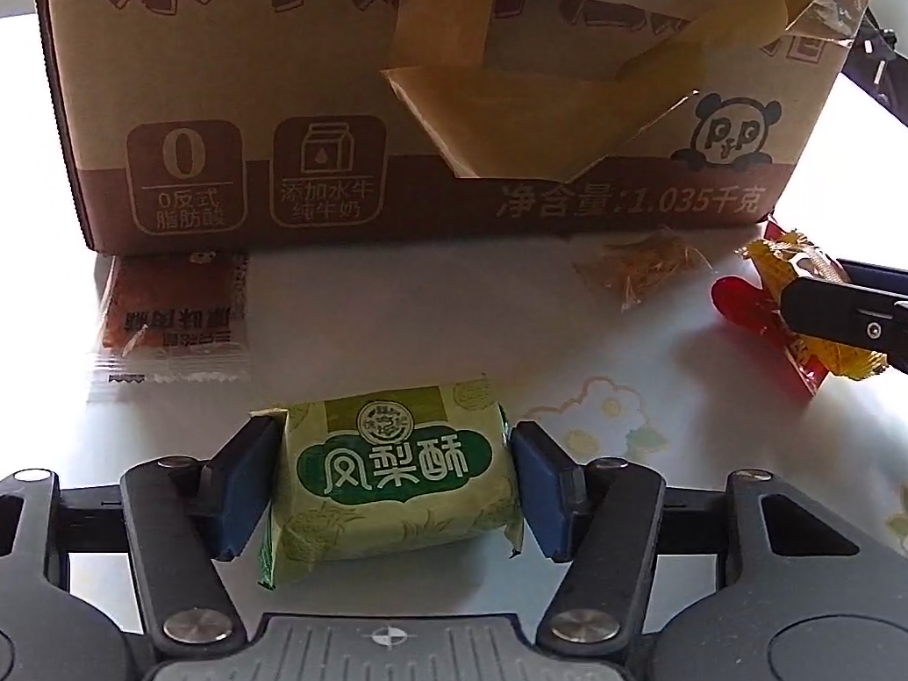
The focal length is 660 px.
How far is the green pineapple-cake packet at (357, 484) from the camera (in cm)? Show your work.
Actual size ≈ 5.0 cm
Edge pixels: (273, 497), (511, 461)
Size in pixels = √((511 − 273)² + (497 − 461)²) = 241 px
Depth = focal length × actual size ÷ size in pixels = 660 × 5.0 ÷ 241 = 13.7 cm
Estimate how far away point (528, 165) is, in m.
0.147
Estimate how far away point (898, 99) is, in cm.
103.6
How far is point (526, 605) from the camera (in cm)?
13.8
